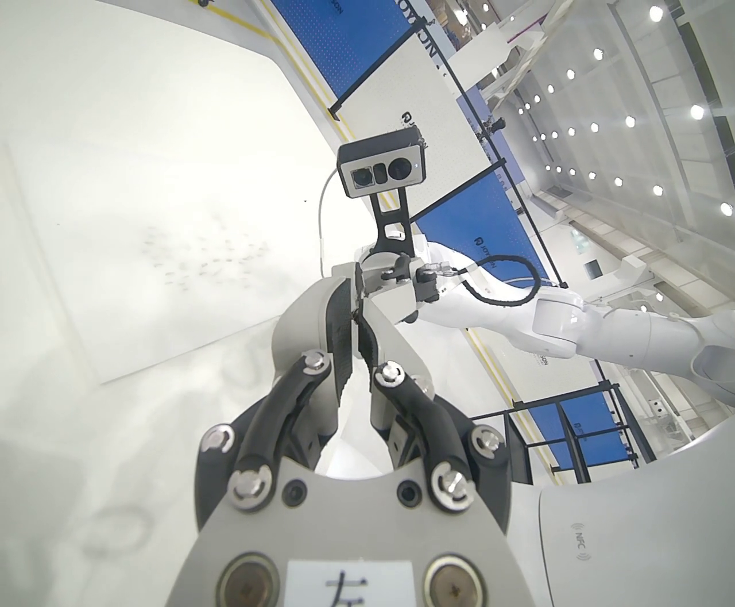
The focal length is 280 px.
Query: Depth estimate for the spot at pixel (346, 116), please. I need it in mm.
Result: 2749 millimetres
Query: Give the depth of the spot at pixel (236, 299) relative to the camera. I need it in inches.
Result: 11.3 inches
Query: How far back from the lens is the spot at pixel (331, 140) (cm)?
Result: 252.1 centimetres
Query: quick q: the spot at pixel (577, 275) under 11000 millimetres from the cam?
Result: yes
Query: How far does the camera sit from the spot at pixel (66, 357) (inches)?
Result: 6.5 inches
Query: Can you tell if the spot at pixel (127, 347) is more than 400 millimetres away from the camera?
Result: no
